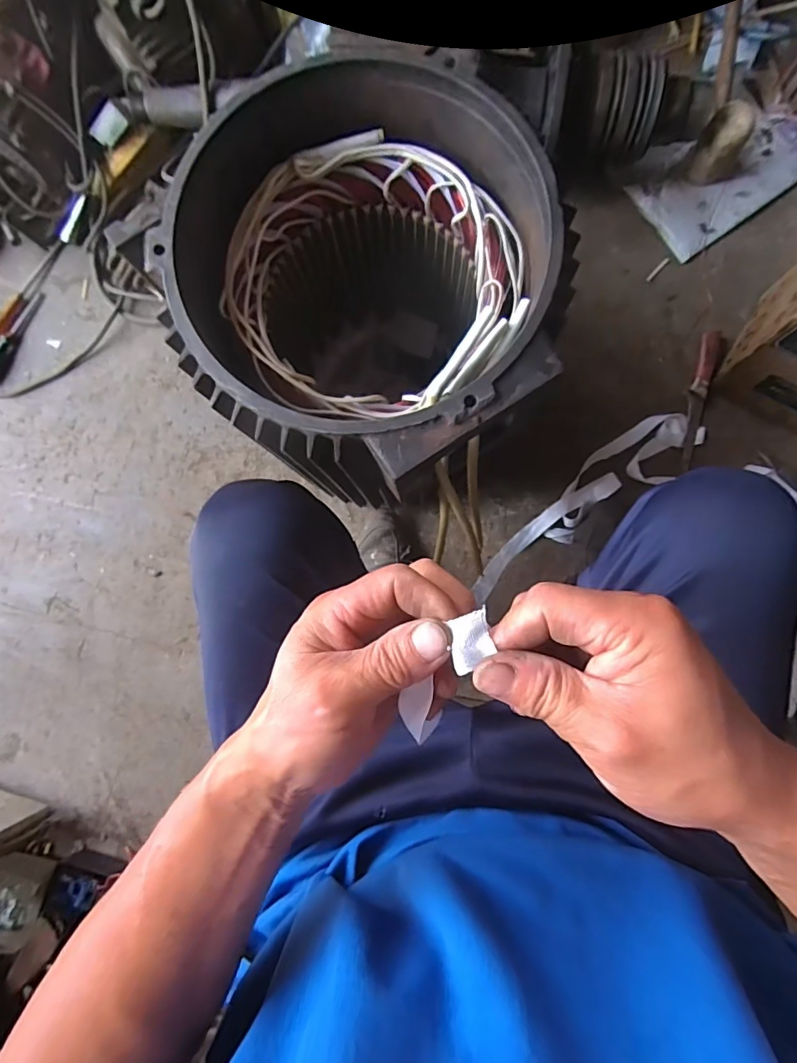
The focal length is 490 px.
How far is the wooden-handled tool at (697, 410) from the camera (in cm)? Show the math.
Edges: (717, 331), (681, 470)
True size parallel to the image plane ≈ 24.4 cm
Apparent size = √((717 - 681)² + (470 - 331)²) = 144 px
Depth = focal length × true size / apparent size = 490 × 24.4 / 144 = 83.0 cm
